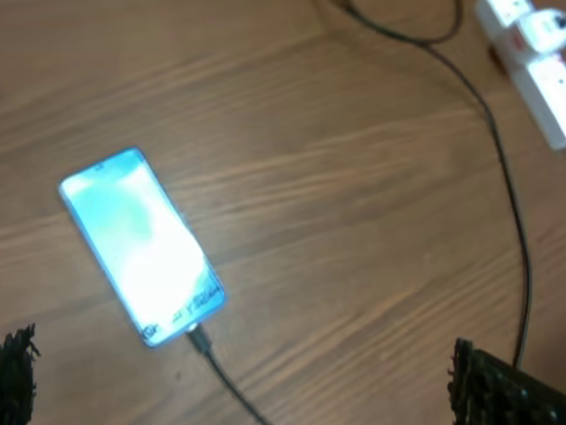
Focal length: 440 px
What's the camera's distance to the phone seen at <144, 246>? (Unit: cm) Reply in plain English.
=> Along the camera's viewing axis, the phone seen at <144, 246> is 36.5cm out.
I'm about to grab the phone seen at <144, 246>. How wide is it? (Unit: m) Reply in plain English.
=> The physical width of the phone seen at <144, 246> comes out to 0.076m.
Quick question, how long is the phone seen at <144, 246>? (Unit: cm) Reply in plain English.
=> The real-world length of the phone seen at <144, 246> comes to approximately 15.7cm.
